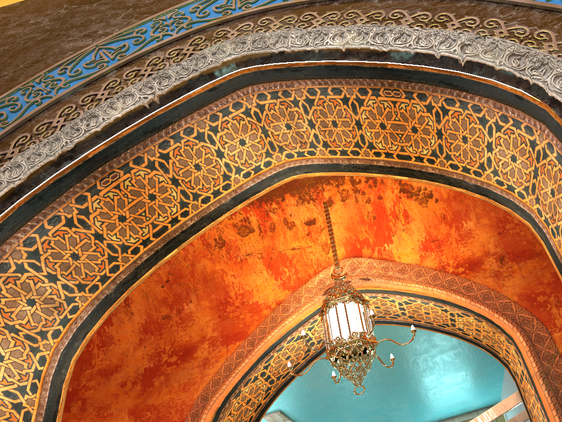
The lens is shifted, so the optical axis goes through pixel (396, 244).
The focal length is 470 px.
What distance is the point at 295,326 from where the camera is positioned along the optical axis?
5.79 meters

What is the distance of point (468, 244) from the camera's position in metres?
5.89

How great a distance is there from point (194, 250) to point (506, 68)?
452 cm

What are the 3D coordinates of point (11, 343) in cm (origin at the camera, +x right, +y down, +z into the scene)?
(-244, 63, 299)

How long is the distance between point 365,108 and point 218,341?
3710mm

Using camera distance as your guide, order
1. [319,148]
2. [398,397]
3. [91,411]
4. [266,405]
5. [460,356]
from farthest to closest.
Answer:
[398,397] > [460,356] > [266,405] > [91,411] > [319,148]

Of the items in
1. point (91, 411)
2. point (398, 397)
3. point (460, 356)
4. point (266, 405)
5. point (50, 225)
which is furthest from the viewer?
point (398, 397)

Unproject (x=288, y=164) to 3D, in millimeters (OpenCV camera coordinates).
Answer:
(-923, -691, 4046)

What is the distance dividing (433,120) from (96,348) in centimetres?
521

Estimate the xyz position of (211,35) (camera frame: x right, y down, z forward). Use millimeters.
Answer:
(-1433, -1606, 3596)

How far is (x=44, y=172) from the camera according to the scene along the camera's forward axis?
2959 mm

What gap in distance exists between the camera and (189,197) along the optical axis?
3712 mm

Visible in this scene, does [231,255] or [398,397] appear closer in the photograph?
[231,255]

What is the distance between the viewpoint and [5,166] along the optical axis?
2.89 m

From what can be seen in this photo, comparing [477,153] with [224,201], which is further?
[224,201]

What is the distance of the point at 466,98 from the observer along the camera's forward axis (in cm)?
300

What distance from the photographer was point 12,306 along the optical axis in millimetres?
3000

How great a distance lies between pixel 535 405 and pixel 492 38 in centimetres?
396

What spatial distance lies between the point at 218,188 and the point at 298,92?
1.06 meters

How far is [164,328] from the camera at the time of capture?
19.3 ft

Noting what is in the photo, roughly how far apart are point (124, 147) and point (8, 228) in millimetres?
822

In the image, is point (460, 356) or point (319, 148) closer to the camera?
point (319, 148)

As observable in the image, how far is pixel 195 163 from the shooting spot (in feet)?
11.7
